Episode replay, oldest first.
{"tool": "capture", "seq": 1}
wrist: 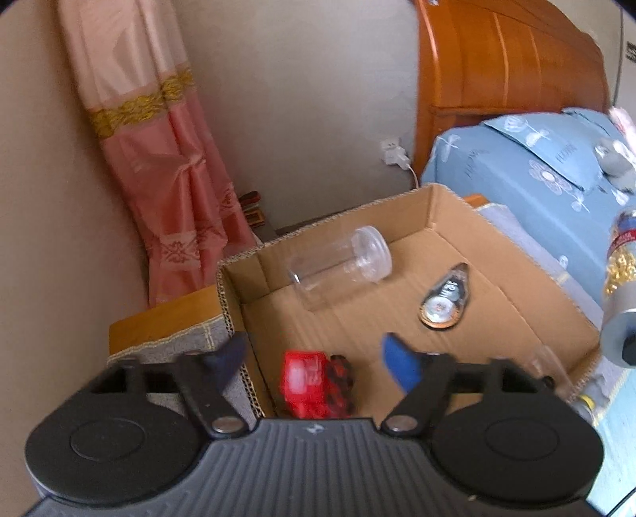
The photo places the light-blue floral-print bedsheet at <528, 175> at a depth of 62.7 centimetres.
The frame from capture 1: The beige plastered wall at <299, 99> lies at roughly 80.1 centimetres from the camera.
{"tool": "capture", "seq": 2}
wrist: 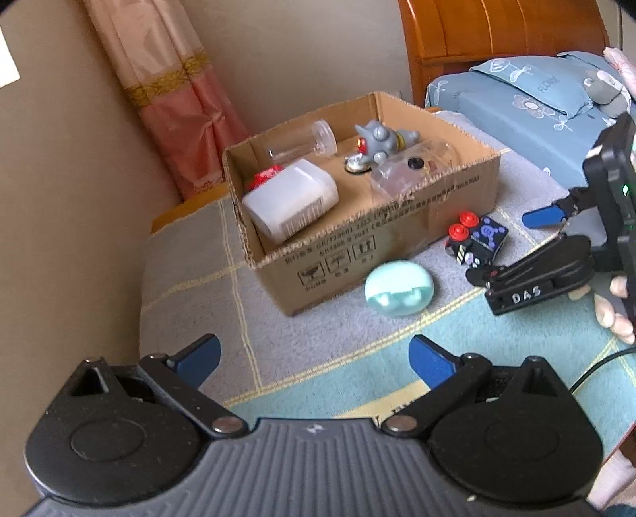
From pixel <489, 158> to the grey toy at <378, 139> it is 12.6 centimetres.
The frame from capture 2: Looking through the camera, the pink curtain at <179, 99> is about 56.5 centimetres away.
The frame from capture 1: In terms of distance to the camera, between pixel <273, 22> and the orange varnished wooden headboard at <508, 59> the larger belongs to the orange varnished wooden headboard at <508, 59>.
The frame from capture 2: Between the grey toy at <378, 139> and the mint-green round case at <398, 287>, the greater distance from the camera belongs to the grey toy.
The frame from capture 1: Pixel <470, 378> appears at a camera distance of 7.6 centimetres.
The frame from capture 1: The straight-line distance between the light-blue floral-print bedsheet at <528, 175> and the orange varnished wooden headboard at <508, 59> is 52.0 centimetres.
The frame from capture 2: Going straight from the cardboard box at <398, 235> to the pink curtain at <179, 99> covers 62.8 centimetres.
